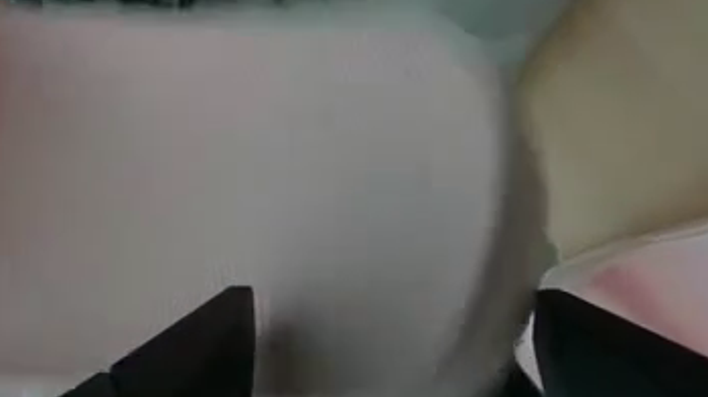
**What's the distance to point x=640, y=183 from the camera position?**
Approximately 276 millimetres.

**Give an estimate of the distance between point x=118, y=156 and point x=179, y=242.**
Approximately 29 millimetres.

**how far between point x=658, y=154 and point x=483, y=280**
Approximately 181 millimetres.

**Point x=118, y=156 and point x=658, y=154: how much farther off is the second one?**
Approximately 110 millimetres.

